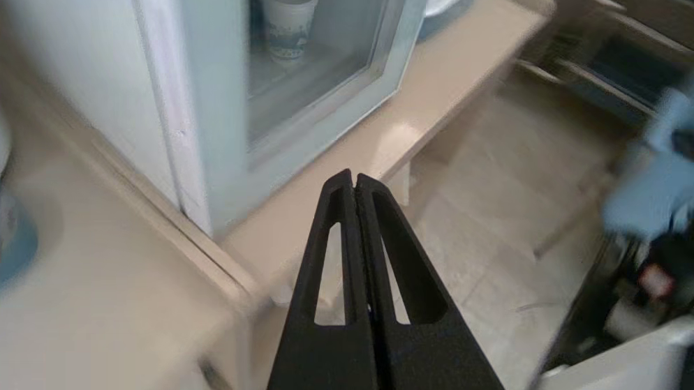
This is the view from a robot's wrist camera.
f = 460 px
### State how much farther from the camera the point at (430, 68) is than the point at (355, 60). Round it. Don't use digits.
Seventeen centimetres

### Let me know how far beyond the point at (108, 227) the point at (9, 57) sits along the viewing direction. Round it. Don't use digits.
Nine centimetres

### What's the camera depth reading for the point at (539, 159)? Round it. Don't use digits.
One hundred ninety-seven centimetres

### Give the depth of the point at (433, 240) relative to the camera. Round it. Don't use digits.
One hundred sixty-five centimetres

